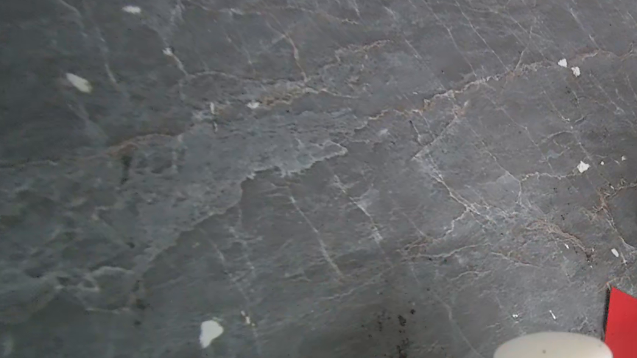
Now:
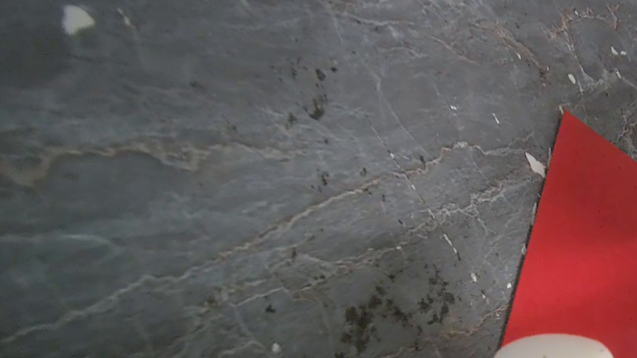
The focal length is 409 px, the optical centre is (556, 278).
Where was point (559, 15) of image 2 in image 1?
[597, 194]
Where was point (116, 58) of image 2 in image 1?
[240, 357]
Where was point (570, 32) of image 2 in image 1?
[608, 208]
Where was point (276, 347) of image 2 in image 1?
out of view
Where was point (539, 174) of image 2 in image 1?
out of view
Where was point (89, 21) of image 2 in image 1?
[220, 329]
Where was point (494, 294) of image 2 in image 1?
out of view
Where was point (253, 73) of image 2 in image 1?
[347, 336]
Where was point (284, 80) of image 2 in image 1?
[373, 335]
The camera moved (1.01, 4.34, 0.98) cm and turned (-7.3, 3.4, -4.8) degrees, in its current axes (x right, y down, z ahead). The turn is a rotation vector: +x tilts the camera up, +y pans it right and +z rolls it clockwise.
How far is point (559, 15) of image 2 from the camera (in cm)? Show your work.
Same point in image 1: (597, 194)
Lens distortion: small, but non-square pixels can throw off triangulation
Depth by eye ≈ 16.4 cm
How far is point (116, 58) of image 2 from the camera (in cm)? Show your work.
Same point in image 1: (240, 357)
Lens distortion: small, but non-square pixels can throw off triangulation
Depth by eye ≈ 8.8 cm
